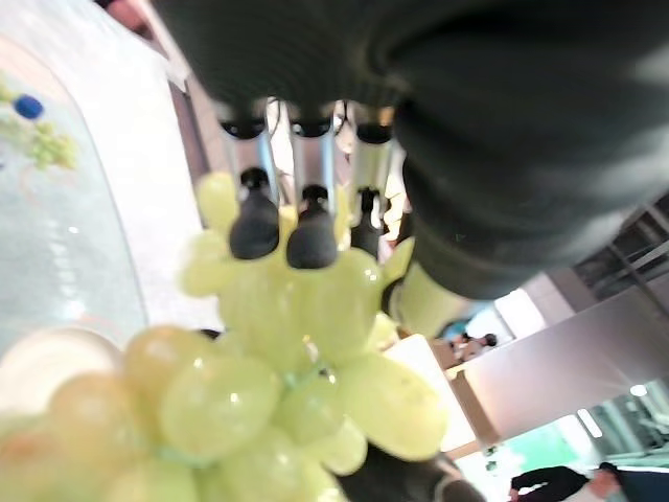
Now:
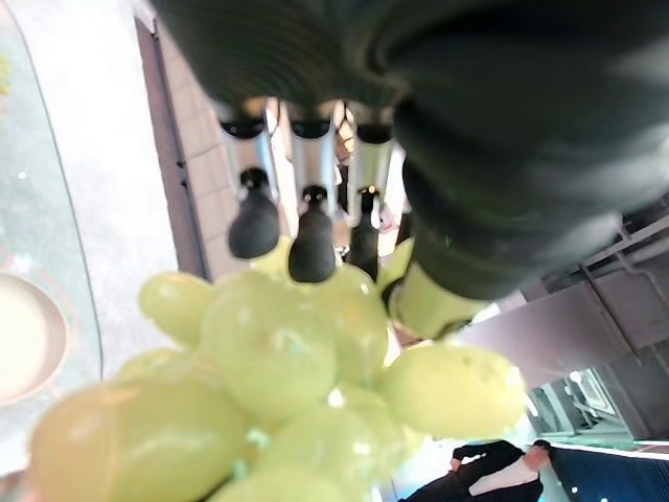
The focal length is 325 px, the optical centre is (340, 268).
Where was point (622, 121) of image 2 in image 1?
on the gripper
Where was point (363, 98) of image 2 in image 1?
on the gripper
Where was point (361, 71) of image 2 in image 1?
on the gripper
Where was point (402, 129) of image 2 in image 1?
on the gripper
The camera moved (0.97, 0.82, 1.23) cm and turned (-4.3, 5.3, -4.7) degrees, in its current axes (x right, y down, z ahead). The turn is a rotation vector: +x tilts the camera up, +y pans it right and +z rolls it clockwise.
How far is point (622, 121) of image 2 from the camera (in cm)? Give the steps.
Match in image 1: it moves with the camera, so can't triangulate
Depth by eye: about 4.2 cm
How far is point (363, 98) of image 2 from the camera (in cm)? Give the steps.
Match in image 1: it moves with the camera, so can't triangulate
Depth by eye: about 7.0 cm
